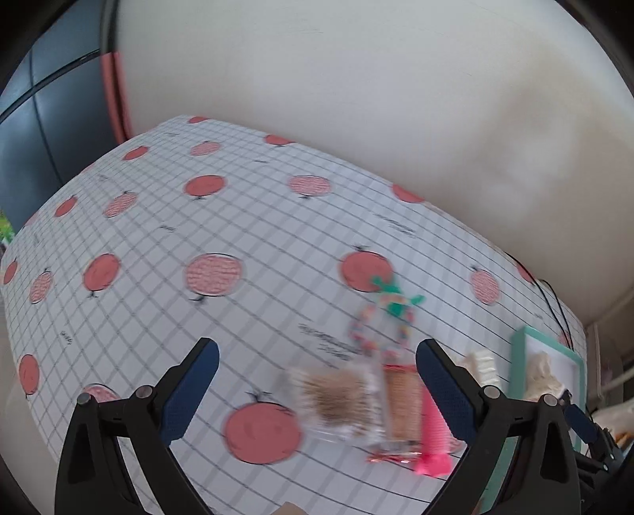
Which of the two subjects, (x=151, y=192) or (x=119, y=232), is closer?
(x=119, y=232)

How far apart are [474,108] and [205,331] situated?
52.8 cm

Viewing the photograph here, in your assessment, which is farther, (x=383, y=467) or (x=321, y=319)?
(x=321, y=319)

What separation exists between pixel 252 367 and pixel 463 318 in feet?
0.87

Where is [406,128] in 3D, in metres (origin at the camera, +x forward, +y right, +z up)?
(0.389, 0.176, 0.278)

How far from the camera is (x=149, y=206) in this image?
0.32 metres

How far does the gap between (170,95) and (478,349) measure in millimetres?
1116

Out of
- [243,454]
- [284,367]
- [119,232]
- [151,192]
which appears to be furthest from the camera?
[151,192]

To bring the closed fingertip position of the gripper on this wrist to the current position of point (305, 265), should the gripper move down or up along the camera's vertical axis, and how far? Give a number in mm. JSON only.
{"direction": "up", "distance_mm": 44}

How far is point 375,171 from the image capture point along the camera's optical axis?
48.6 centimetres

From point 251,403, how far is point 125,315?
0.578 ft

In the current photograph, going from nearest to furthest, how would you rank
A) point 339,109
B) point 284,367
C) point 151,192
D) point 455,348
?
point 284,367
point 455,348
point 151,192
point 339,109

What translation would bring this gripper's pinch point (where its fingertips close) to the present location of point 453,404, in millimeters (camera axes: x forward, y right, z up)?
(-61, 51, -14)

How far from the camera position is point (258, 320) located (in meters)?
0.24

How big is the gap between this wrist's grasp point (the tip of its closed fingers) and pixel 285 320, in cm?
12.0

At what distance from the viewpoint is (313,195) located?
1.211 feet

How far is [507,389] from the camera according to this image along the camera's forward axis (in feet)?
0.71

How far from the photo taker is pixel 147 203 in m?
0.32

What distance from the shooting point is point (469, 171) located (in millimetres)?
374

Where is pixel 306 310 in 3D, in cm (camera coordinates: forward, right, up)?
(25.6, -1.1, -4.0)

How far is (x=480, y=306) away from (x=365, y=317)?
0.18 m

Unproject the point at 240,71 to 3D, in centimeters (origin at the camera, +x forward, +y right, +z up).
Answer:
(44.7, -19.6, 52.0)

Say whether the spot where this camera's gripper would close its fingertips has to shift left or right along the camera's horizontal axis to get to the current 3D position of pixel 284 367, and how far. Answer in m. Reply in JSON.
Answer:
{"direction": "left", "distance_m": 0.030}

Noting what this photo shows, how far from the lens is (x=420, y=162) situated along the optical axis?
42.1 centimetres

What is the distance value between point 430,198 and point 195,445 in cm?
56.0

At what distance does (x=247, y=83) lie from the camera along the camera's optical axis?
1.531 ft
